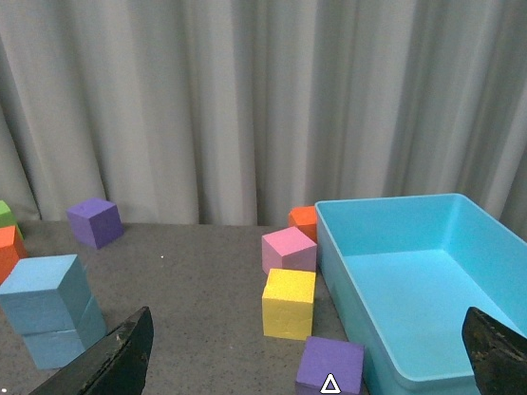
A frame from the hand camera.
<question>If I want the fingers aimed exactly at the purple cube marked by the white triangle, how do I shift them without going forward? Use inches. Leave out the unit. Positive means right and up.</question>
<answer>1.8, -8.6</answer>
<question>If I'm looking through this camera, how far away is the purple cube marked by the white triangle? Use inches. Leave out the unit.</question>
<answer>13.4</answer>
